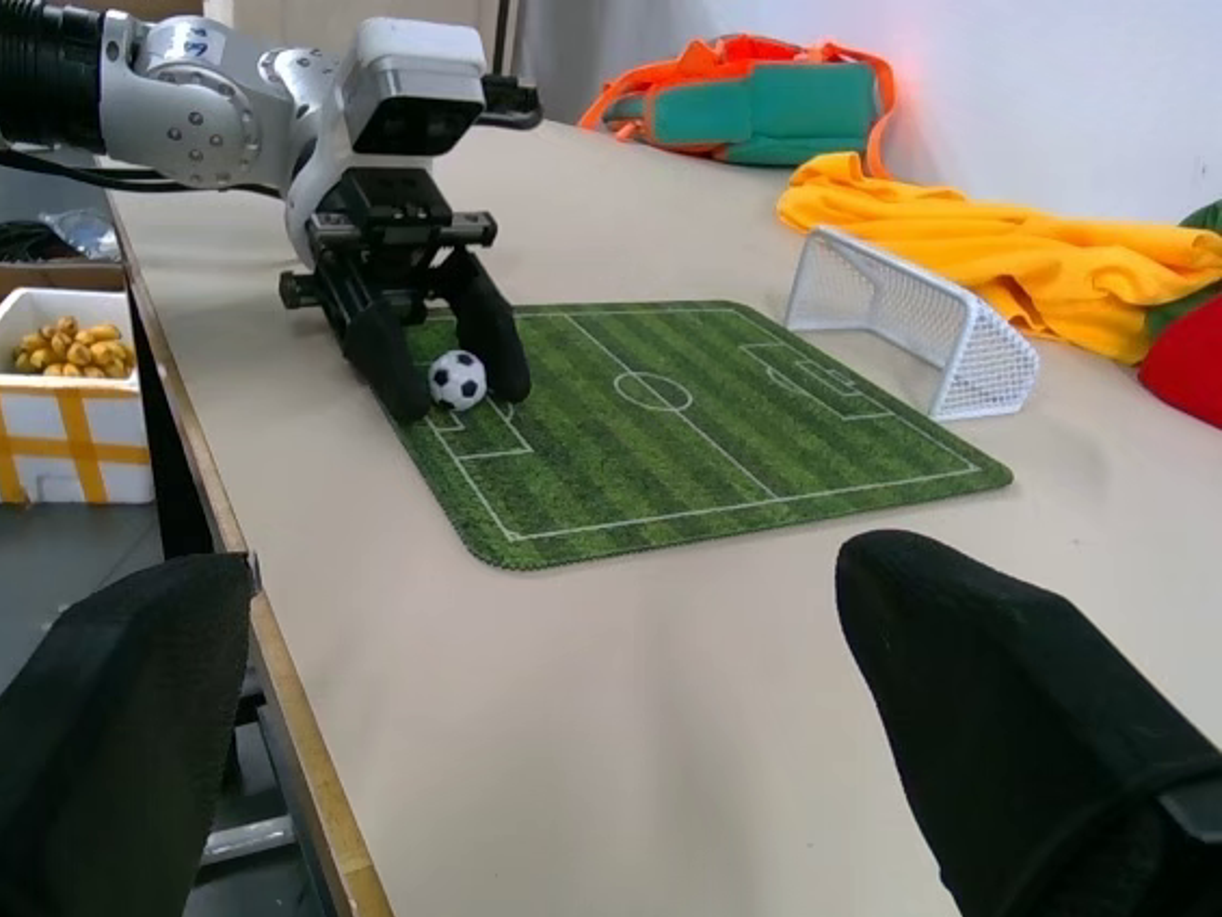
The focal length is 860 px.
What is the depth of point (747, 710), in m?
0.217
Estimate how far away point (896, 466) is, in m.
0.346
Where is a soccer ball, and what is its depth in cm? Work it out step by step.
Pixel: (455, 377)
Opposite edges: (457, 351), (457, 409)
Span in pixels = 409 − 351 = 58 px
Real span ≈ 2.3 cm
Distance = focal length × real span ÷ span in pixels = 860 × 2.3 ÷ 58 = 34.1 cm
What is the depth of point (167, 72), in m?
0.356
